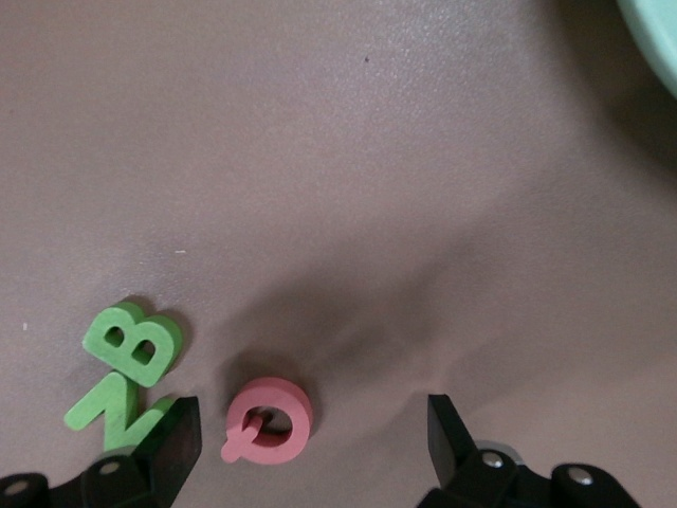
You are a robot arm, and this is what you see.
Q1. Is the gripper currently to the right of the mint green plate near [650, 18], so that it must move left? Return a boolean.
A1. False

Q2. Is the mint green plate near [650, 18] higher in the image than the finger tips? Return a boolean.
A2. True

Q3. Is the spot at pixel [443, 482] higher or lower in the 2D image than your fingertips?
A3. Lower

